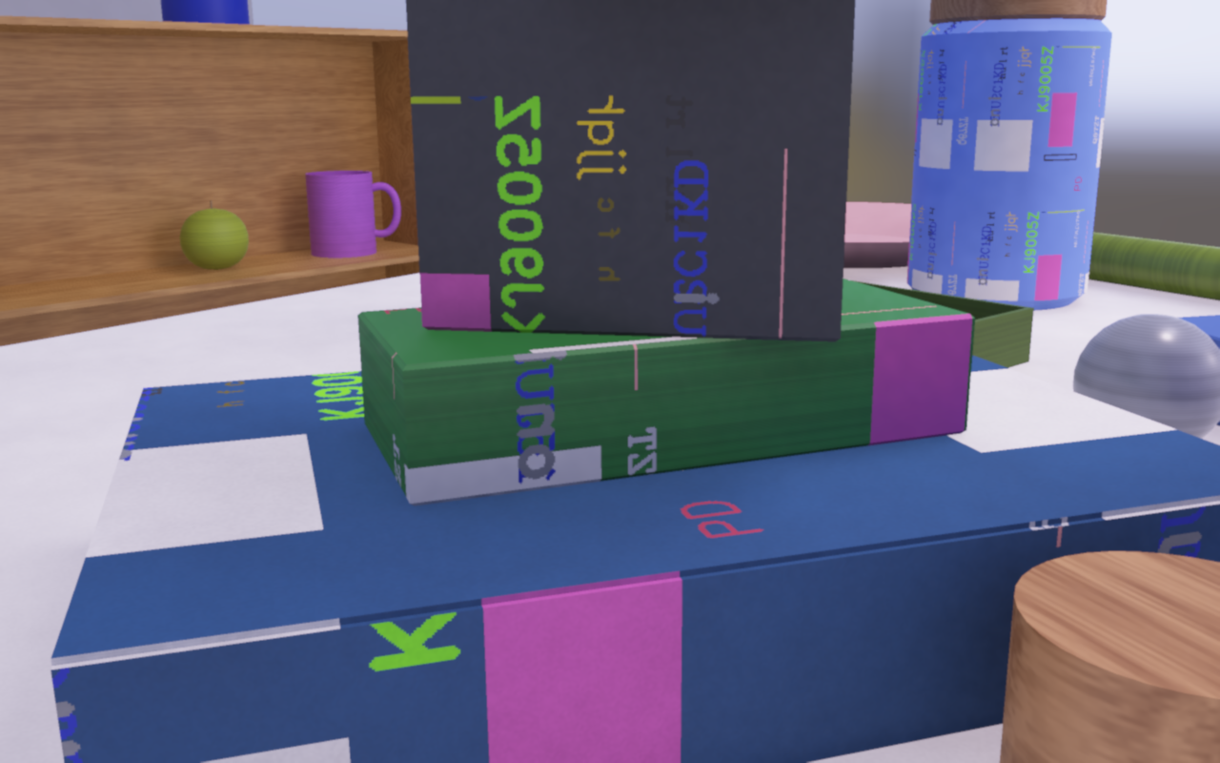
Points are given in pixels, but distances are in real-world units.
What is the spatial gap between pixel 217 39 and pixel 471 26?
4.617 feet

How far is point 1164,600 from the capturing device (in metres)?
0.16

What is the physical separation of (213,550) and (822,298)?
0.11 meters

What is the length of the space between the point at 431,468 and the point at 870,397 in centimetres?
8.4

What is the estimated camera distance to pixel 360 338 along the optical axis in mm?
225

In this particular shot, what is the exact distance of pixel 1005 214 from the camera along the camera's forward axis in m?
0.51

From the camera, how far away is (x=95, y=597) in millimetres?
155

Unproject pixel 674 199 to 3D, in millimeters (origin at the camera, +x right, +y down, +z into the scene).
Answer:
(11, -31, 193)

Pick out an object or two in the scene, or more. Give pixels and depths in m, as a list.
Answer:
- box (651, 397): 0.198 m
- jar (1008, 149): 0.502 m

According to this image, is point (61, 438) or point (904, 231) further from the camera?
point (904, 231)

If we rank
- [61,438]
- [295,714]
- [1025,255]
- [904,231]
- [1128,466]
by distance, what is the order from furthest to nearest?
[904,231] → [1025,255] → [61,438] → [1128,466] → [295,714]

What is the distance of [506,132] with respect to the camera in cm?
19.5

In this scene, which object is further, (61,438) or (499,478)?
(61,438)

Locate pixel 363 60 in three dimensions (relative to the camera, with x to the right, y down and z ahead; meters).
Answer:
(-0.352, -0.459, 1.618)

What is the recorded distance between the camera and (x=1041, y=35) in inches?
19.23

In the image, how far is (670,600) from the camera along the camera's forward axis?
0.531 feet

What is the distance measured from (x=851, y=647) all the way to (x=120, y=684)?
4.07 inches

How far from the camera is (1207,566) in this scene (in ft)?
0.55
